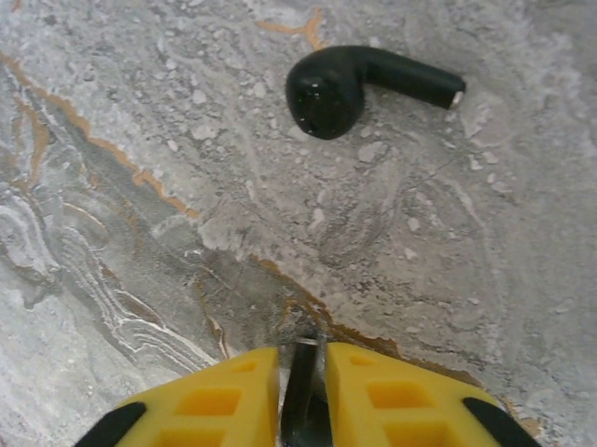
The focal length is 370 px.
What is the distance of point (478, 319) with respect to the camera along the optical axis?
0.081m

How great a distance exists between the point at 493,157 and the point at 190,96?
0.218ft

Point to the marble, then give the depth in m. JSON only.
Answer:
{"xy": [112, 112], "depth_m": 0.089}

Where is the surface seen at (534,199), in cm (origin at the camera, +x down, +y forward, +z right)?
(-0.5, 7.2, 4.7)

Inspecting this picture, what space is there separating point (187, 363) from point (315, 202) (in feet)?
0.207

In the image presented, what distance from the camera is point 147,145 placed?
0.293 ft

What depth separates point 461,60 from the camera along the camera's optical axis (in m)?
0.068

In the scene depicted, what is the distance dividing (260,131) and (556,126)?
58mm

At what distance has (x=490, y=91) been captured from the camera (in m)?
0.068

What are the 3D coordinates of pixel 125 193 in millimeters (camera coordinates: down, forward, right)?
(-8, 95, -46)

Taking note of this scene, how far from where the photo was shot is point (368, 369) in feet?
0.246

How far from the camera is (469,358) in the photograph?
0.084m

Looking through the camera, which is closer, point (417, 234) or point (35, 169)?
point (417, 234)

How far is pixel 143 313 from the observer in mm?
105

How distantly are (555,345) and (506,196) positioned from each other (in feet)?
0.117

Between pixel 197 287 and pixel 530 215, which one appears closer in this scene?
pixel 530 215

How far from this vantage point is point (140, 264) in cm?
10.0
